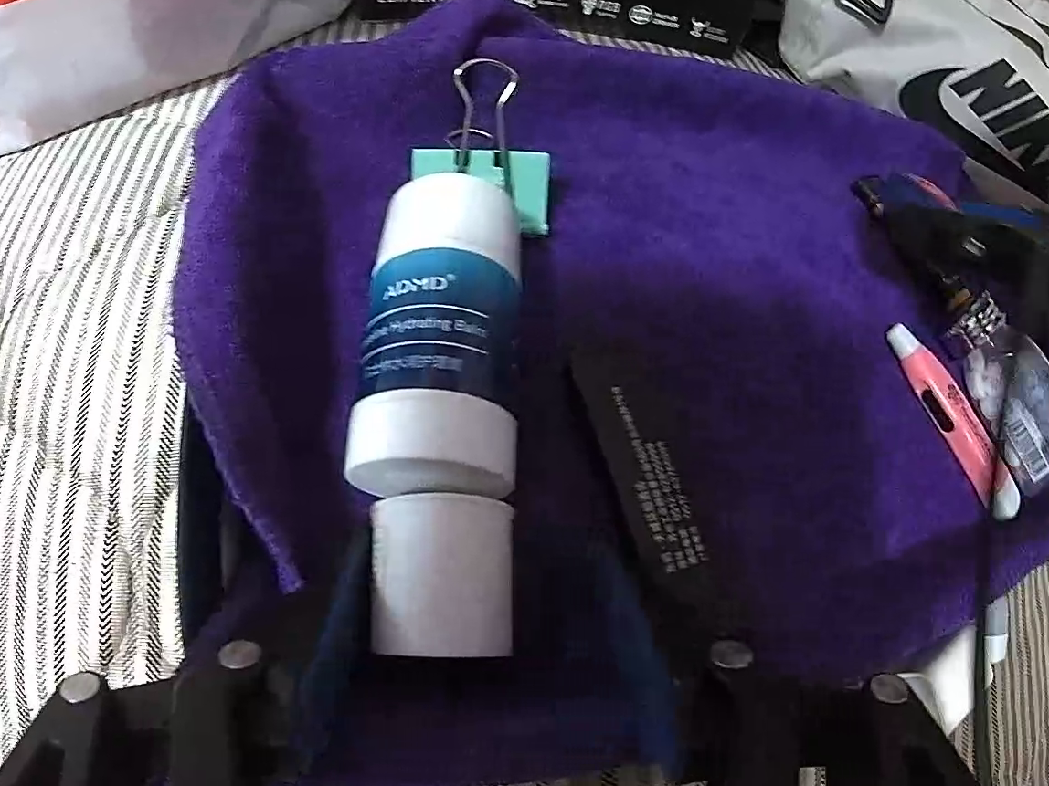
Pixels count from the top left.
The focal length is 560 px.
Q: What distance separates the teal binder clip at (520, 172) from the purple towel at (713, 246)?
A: 0.072 m
